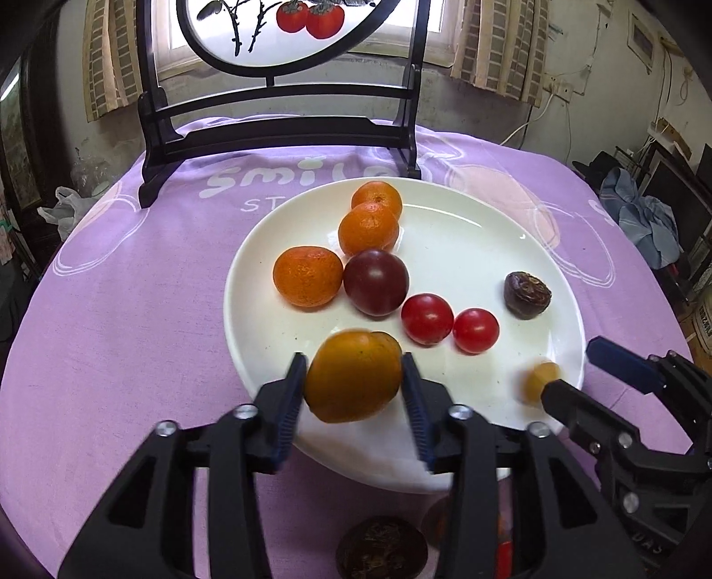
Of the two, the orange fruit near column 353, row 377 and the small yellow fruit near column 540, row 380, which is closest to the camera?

It's the orange fruit.

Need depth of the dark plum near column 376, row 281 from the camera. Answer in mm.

I'd estimate 157 mm.

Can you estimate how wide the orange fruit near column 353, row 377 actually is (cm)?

Best guess: 3.8 cm.

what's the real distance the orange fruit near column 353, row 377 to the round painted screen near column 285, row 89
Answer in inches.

They're about 12.6 in apart.

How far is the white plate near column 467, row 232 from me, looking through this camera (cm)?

That's 23.7 cm.

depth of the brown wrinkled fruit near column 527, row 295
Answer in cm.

About 17.1 cm from the camera.

